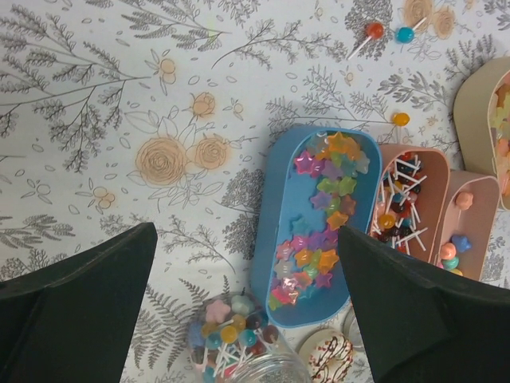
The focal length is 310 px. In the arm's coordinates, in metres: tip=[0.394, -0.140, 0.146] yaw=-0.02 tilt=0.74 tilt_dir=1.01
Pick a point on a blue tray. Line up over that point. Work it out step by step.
Blue tray: pixel (267, 231)
Where the gripper would land: (182, 180)
Error right in the image ~ 0.066 m
Error up in the image ~ -0.047 m
Image right, in the arm's axes = (cos(yaw), sin(yaw)) = (cos(-0.02), sin(-0.02)) = (1.000, -0.020)
Image up, in the arm's axes = (-sin(yaw), cos(yaw)) = (0.020, 1.000)
Move = error right * image right + error up * image up = 0.066 * (1.000, -0.020) + (-0.047) * (0.020, 1.000) = (0.065, -0.048) m
New position = tip + move = (0.394, -0.140) + (0.065, -0.048) = (0.459, -0.188) m
Length of the move = sqrt(0.065**2 + (-0.048)**2) = 0.081 m
Lined up before moving (within 0.02 m)? 0.081 >= 0.02, so no
